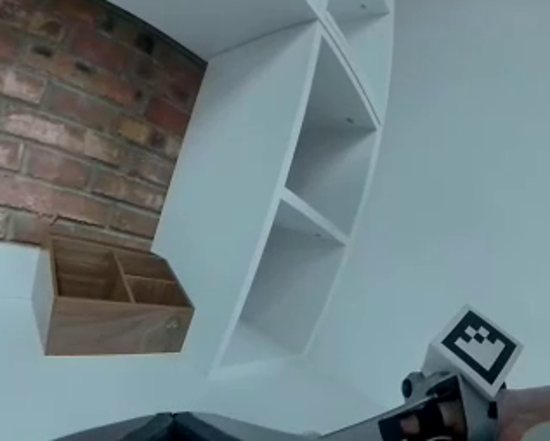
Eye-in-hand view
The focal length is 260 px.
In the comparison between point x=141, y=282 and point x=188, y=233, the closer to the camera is point x=141, y=282.
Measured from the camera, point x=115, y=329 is 23.8 cm away.
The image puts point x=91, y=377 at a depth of 18.2 cm.
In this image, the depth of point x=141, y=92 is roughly 46.5 cm.
